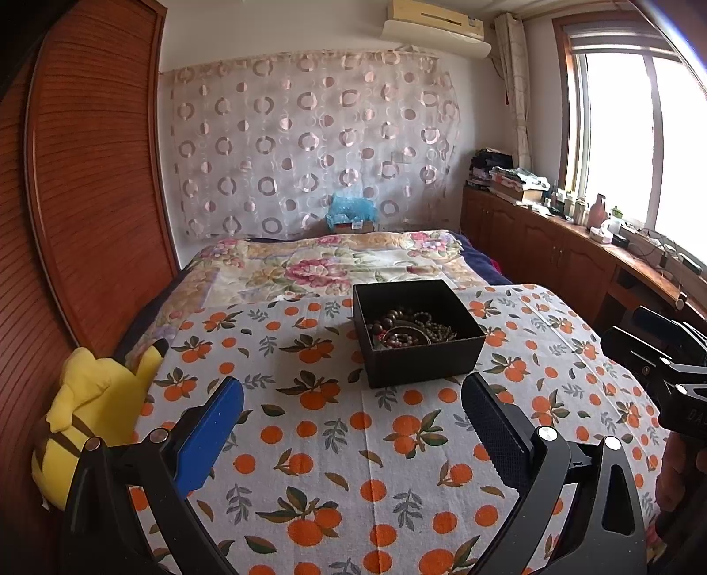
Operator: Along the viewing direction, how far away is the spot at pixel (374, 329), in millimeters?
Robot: Close to 313mm.
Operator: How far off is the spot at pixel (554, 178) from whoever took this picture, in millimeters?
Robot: 1442mm.
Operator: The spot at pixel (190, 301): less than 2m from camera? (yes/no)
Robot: Yes.
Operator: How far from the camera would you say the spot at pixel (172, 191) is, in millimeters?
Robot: 1687mm.
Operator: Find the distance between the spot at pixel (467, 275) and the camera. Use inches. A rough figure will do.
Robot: It's 44in away.
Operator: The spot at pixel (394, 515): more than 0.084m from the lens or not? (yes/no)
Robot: Yes.
